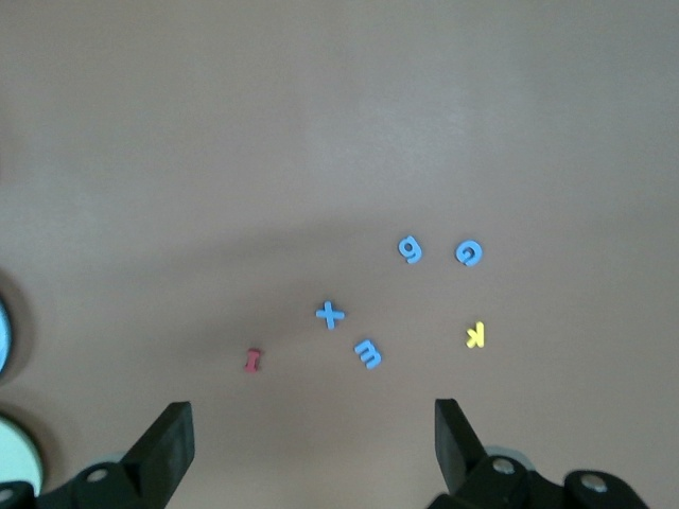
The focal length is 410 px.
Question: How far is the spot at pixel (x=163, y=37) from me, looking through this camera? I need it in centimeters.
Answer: 49.2 cm

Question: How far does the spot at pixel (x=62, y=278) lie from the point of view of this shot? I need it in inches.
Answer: 21.7 in

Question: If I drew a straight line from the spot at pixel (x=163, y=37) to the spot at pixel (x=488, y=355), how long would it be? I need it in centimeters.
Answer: 58.0 cm

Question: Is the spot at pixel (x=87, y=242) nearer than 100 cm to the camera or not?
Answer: Yep

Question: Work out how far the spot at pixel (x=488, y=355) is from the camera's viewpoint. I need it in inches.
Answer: 21.9 in

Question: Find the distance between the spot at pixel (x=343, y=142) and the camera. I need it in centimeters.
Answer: 51.0 cm

